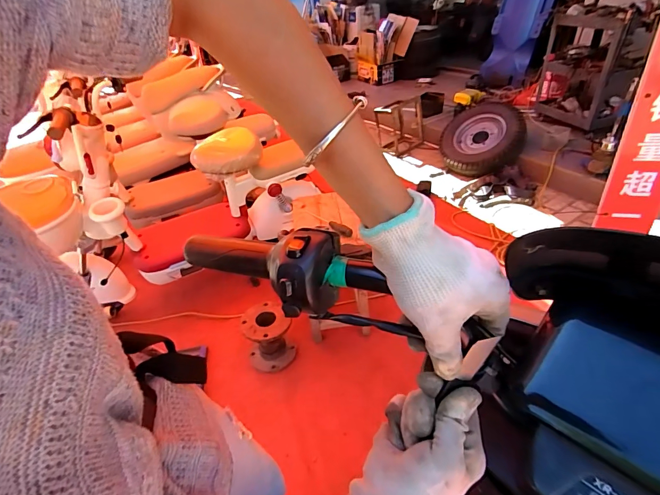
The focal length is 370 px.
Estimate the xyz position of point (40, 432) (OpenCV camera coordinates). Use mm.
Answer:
(-133, 85, 170)

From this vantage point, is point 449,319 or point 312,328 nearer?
point 449,319

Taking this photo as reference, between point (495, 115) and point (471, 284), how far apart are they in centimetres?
274.3

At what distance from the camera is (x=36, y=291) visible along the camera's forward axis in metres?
0.184

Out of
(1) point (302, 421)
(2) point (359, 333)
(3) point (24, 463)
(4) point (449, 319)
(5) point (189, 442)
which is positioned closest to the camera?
(3) point (24, 463)

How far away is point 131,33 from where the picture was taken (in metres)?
0.194

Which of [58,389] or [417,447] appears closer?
[58,389]

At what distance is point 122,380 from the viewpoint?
248 mm

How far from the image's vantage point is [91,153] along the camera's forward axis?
1321 mm

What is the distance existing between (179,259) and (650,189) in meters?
1.822

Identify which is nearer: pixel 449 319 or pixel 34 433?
pixel 34 433

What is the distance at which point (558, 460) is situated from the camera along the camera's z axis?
24.9cm

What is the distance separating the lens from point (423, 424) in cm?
27.6

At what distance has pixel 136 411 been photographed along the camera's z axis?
0.923 ft

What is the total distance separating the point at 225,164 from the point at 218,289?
2.144ft

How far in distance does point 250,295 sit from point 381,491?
1.624m

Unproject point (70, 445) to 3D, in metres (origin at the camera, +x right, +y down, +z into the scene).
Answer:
(-0.130, 0.099, 0.186)

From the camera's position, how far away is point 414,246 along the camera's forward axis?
0.220m

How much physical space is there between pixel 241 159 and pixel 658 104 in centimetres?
137.2

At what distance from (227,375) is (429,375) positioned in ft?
4.487

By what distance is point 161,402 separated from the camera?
14.46 inches

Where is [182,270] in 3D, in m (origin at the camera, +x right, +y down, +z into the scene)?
(-0.684, 0.105, 1.721)

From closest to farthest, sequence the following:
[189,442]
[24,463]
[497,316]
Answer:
[24,463] < [497,316] < [189,442]
